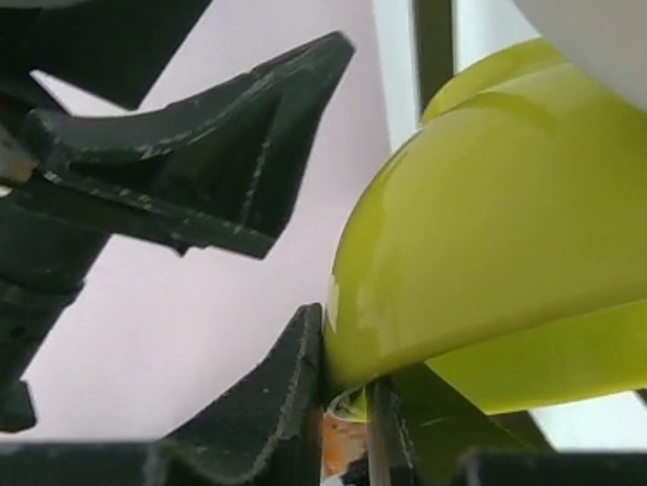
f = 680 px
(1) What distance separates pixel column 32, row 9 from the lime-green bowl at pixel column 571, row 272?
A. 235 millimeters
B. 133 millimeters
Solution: A.
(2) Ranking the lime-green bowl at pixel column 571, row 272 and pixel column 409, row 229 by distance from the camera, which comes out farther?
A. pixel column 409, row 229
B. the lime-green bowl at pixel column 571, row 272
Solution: A.
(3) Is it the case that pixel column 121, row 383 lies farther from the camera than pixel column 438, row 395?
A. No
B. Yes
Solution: B.
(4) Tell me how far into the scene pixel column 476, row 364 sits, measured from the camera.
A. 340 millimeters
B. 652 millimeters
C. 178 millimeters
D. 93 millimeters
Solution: C.
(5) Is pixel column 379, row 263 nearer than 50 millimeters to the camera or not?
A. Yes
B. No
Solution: B.
